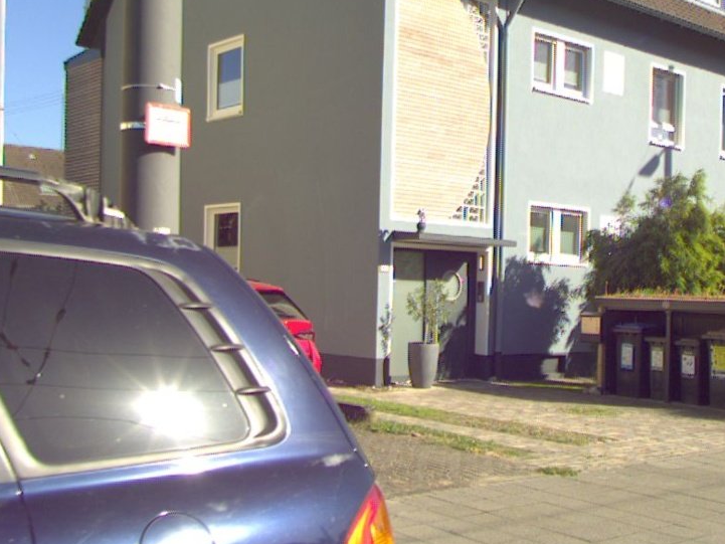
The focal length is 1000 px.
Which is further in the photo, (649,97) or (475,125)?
(649,97)

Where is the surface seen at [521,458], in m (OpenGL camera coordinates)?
(1.39, -1.56, -8.60)

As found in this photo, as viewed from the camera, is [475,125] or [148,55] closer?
[148,55]

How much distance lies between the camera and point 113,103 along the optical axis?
21.9 m

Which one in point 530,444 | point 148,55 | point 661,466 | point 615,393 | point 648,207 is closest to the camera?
point 148,55

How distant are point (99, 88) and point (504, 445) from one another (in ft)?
51.9

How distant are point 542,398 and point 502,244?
379 centimetres

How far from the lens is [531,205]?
670 inches

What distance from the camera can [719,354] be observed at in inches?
528

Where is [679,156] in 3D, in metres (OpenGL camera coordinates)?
(6.34, 2.20, -19.84)

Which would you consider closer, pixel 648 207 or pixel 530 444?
pixel 530 444

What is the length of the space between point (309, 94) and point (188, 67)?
11157mm

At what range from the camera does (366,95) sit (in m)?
15.2

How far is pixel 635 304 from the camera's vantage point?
14418mm

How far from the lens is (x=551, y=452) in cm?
906

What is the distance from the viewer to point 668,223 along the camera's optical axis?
15.8 m

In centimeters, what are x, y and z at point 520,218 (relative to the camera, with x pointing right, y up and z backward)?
(268, 87, -1685)

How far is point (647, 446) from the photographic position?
9.51 meters

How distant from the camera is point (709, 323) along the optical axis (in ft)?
47.3

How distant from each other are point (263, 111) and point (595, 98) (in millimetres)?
6004

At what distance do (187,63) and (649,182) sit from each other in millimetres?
15238

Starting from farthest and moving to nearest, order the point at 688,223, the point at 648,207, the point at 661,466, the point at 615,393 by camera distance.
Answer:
the point at 648,207 > the point at 688,223 > the point at 615,393 > the point at 661,466

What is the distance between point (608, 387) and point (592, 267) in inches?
95.2
